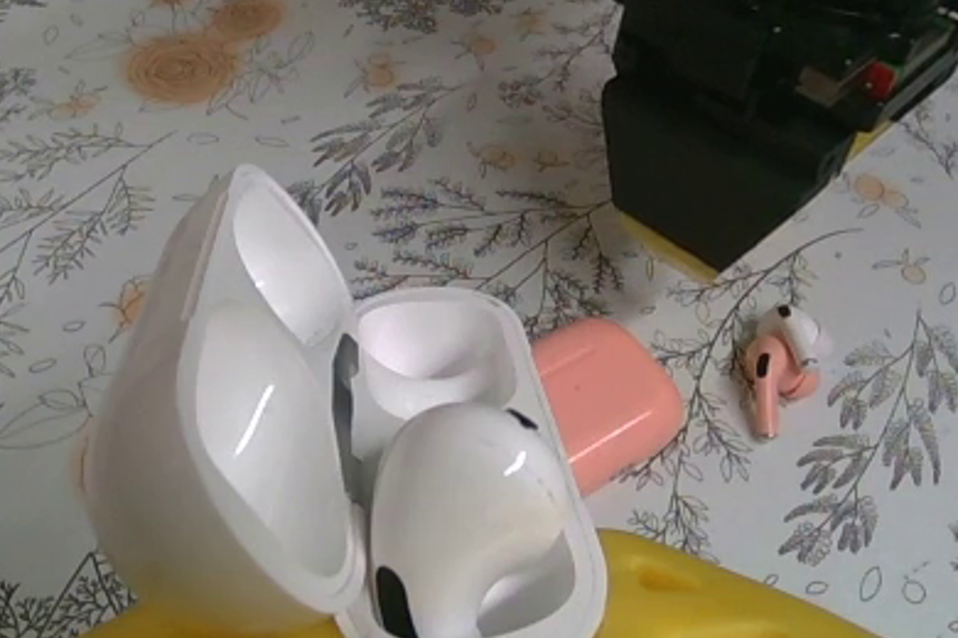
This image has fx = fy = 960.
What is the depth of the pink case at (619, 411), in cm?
27.2
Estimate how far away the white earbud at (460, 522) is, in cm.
7.4
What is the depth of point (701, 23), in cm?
21.9
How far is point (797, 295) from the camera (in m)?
0.32
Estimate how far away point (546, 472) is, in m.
0.07
